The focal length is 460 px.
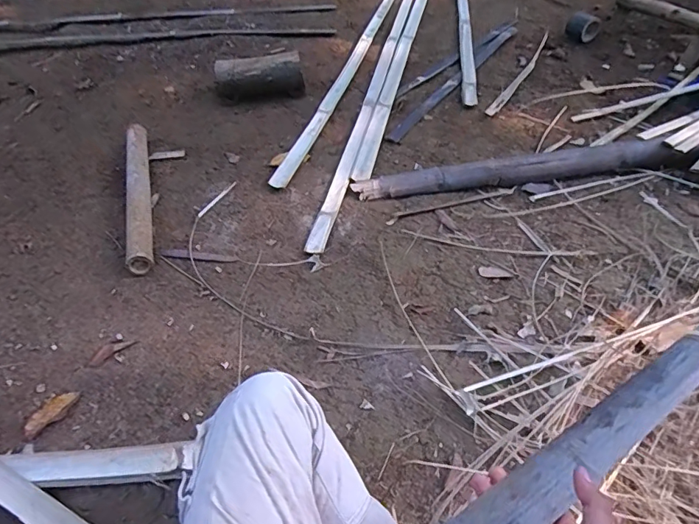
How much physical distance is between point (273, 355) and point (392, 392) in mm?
238

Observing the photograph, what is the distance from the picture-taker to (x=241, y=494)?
18.80 inches

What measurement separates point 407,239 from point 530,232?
0.944 ft

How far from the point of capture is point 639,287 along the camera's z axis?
0.946 meters

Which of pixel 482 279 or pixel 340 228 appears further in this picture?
pixel 340 228

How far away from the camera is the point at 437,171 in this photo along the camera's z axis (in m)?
1.237

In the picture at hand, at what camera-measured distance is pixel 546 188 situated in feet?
3.947

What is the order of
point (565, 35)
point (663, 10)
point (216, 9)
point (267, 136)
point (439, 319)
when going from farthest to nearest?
1. point (216, 9)
2. point (565, 35)
3. point (663, 10)
4. point (267, 136)
5. point (439, 319)

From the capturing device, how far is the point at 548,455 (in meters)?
0.455

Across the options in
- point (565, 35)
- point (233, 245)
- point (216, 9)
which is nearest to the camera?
point (233, 245)

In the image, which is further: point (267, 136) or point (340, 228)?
point (267, 136)

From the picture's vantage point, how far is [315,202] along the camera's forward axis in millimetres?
1217

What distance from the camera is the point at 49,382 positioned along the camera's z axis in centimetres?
88.2

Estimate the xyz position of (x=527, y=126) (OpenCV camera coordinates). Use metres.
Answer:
(0.546, -0.418, 1.429)

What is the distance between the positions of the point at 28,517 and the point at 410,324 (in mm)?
696

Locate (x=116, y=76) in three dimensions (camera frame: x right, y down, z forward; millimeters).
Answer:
(-892, -713, 1782)

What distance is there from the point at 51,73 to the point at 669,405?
2.294 metres

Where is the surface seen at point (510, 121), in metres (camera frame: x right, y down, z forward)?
(0.500, -0.439, 1.446)

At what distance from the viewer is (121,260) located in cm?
109.8

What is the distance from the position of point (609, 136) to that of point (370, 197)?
0.731 meters

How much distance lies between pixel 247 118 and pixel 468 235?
855mm

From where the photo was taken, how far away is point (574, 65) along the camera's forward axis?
5.588ft

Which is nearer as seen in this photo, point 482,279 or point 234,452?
point 234,452
